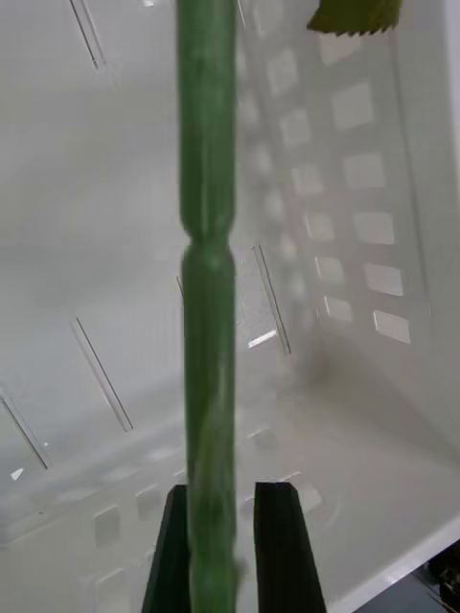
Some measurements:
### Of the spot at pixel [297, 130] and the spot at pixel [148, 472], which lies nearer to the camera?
Looks like the spot at pixel [297, 130].

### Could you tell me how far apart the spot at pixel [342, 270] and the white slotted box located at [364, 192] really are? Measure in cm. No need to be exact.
I'd say 5 cm.

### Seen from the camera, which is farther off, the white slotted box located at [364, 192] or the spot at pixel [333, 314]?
I think the spot at pixel [333, 314].

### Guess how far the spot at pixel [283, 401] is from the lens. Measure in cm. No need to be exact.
24 cm, roughly.

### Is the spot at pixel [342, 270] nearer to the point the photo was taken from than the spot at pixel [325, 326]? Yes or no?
yes

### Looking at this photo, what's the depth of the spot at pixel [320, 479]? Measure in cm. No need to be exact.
Approximately 20 cm.

